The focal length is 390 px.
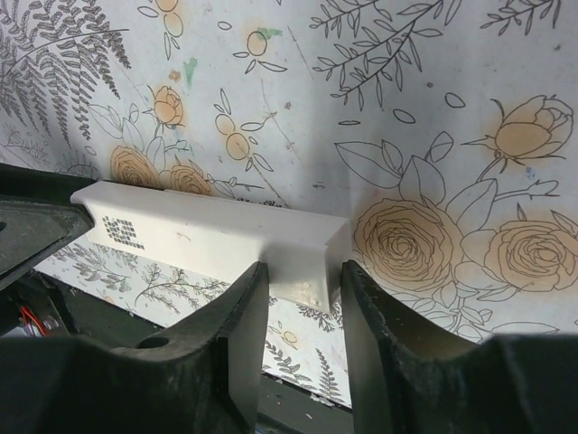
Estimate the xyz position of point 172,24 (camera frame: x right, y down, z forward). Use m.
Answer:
(-0.045, -0.074, 0.153)

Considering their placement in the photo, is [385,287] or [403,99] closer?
[403,99]

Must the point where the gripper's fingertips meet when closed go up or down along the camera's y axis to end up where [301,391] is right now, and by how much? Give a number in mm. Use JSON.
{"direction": "down", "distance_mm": 80}

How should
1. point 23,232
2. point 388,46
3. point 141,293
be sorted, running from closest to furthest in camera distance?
point 388,46 → point 23,232 → point 141,293

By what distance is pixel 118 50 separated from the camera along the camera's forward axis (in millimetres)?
176

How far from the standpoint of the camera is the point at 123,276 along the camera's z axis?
276 mm

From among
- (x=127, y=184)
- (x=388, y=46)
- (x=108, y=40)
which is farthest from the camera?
(x=127, y=184)

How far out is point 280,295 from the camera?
0.489ft

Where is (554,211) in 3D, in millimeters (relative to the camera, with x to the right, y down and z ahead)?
(77, -2, 108)

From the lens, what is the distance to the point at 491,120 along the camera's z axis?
0.107m

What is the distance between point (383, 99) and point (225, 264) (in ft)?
0.287

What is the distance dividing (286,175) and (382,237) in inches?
1.75

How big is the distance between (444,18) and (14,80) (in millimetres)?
243

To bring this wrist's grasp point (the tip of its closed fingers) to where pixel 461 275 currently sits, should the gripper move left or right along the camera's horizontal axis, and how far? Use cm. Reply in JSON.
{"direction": "right", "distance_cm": 5.4}

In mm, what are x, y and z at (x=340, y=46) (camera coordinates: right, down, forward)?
(16, -53, 121)

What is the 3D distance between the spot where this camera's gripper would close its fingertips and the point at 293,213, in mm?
22

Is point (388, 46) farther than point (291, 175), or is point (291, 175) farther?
point (291, 175)

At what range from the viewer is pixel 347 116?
0.131 metres

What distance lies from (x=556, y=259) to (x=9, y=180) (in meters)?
0.256

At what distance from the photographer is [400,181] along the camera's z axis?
131 mm

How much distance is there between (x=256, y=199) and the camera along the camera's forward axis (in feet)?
0.561

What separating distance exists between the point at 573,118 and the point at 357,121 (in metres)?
0.061

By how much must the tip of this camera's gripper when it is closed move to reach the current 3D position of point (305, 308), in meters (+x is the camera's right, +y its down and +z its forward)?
(0.002, 0.024, 0.038)

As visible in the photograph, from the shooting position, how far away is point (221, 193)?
0.182 m

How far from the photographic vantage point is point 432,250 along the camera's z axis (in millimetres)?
136

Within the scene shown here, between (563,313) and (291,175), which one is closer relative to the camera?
(563,313)

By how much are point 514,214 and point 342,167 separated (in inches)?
2.27
